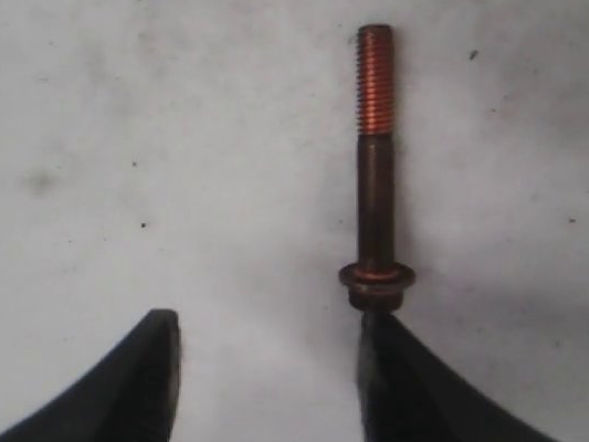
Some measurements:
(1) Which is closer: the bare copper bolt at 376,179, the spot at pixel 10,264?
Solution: The bare copper bolt at 376,179.
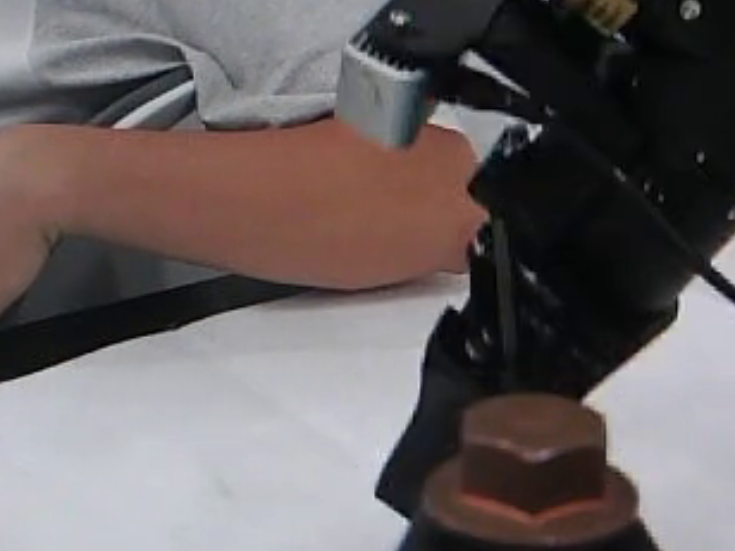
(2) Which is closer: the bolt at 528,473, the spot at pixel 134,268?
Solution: The bolt at 528,473.
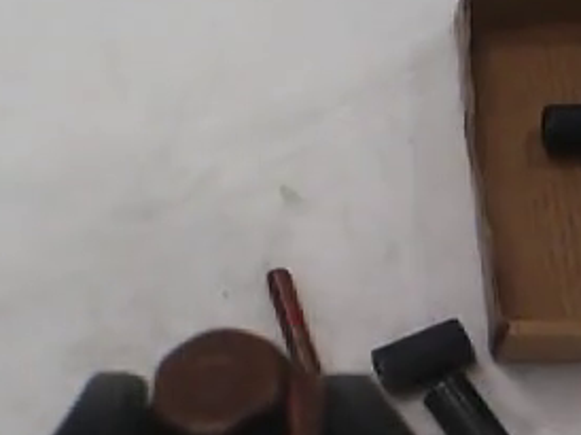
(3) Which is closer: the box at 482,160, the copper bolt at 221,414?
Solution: The copper bolt.
